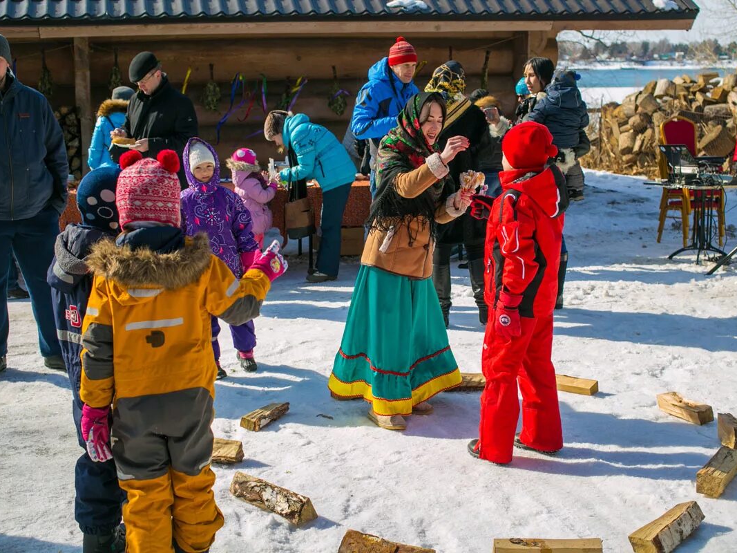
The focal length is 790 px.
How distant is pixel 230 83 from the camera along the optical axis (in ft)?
34.9

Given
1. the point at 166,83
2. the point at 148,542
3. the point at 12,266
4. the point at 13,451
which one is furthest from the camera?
the point at 12,266

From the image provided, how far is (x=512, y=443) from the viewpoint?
3.95 meters

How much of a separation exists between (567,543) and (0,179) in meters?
3.97

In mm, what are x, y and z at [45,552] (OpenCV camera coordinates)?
(-1295, 1105, 3165)

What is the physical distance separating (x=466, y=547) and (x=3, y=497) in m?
2.10

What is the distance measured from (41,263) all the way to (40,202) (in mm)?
405

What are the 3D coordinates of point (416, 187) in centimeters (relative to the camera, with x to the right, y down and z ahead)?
(24, -46, 407)

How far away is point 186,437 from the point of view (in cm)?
283

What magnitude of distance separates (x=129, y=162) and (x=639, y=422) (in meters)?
3.15

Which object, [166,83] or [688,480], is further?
[166,83]

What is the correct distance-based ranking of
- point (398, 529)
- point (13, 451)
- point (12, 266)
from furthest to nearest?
point (12, 266) → point (13, 451) → point (398, 529)

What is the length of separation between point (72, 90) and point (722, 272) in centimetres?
814

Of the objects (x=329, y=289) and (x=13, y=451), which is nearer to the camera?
(x=13, y=451)

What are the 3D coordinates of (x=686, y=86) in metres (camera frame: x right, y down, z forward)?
(6.51, -3.89, 16.27)

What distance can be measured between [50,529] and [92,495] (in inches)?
21.5

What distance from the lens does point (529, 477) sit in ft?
12.6

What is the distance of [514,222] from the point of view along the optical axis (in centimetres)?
374

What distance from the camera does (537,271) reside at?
3.80 m

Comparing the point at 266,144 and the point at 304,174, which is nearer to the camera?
the point at 304,174

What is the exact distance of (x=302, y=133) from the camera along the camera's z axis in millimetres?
7444

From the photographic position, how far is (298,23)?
9470 millimetres

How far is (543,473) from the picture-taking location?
12.7 feet
